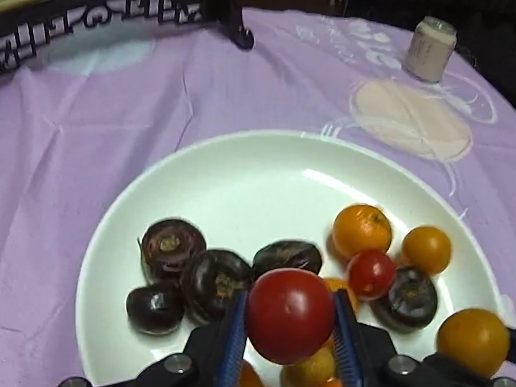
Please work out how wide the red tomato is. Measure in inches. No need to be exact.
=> About 1 inch.
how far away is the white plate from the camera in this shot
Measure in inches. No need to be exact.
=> Looks like 10 inches.
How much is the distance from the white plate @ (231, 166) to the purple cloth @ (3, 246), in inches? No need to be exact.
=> 7 inches or so.
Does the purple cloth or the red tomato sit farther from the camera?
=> The purple cloth, by depth.
